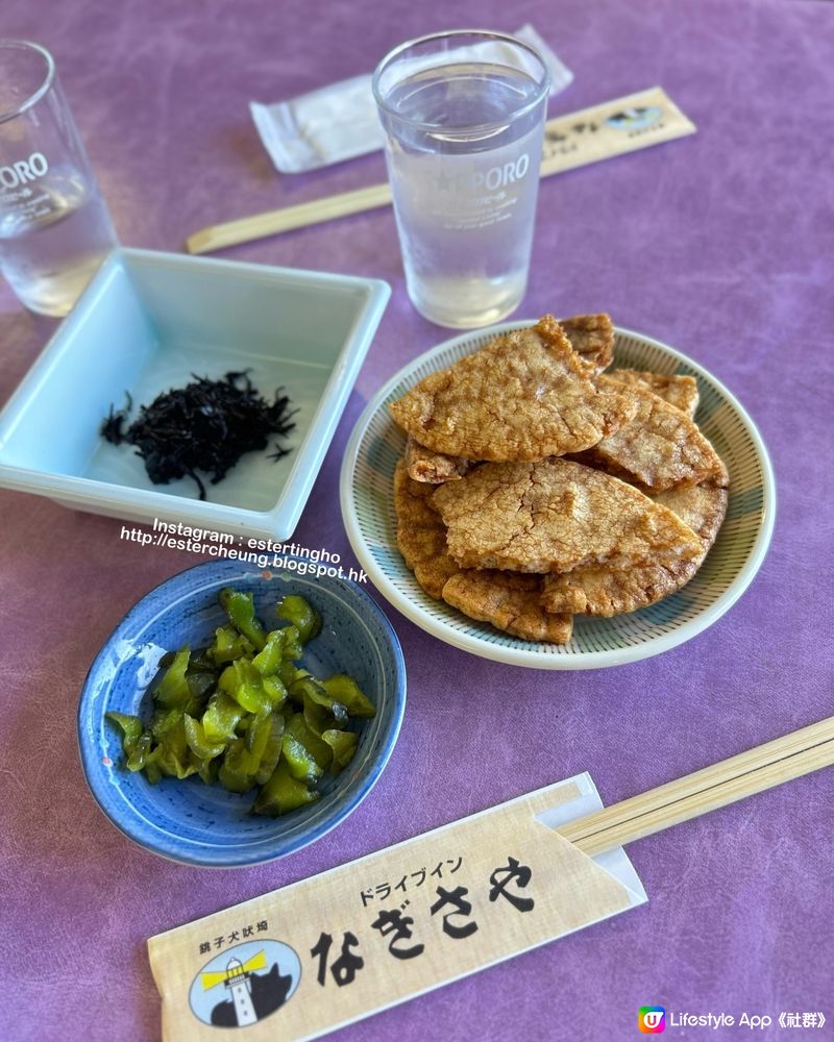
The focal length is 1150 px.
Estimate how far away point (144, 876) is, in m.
0.33
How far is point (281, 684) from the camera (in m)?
0.34
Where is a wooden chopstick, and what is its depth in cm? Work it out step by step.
Pixel: (382, 191)
Endpoints: (186, 245), (678, 112)
Size in the image = √((678 - 186)² + (245 - 112)²) = 510 px
Real size ≈ 22.0 cm
Depth = focal length · real size / size in the image = 1150 · 22.0 / 510 = 49.6 cm
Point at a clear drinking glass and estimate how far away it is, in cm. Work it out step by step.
Pixel: (463, 168)
Endpoints: (461, 30), (467, 326)
Size in the image = √((467 - 461)² + (326 - 30)²) = 296 px
Real size ≈ 10.4 cm
Depth = focal length · real size / size in the image = 1150 · 10.4 / 296 = 40.4 cm
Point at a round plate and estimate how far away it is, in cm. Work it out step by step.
Pixel: (587, 631)
Endpoints: (343, 510), (768, 531)
Size in the image = √((768 - 343)² + (531 - 510)²) = 426 px
Real size ≈ 13.2 cm
Depth = focal length · real size / size in the image = 1150 · 13.2 / 426 = 35.6 cm
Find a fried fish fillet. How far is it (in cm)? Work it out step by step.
Pixel: (557, 519)
Endpoints: (432, 502), (696, 536)
Size in the image = √((696 - 432)² + (536 - 502)²) = 266 px
Real size ≈ 8.0 cm
Depth = focal length · real size / size in the image = 1150 · 8.0 / 266 = 34.6 cm
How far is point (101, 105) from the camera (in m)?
0.56
